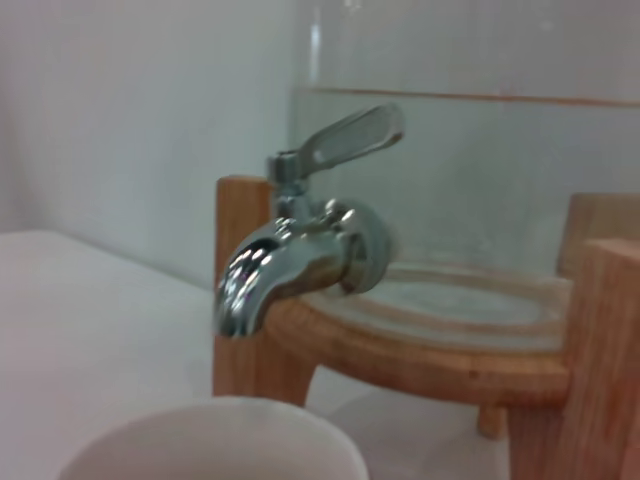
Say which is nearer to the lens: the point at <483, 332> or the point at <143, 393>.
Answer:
The point at <483, 332>, it seems.
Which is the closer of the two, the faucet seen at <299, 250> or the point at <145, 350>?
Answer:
Should be the faucet seen at <299, 250>.
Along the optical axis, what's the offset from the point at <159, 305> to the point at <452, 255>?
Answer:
Approximately -33.4 cm.
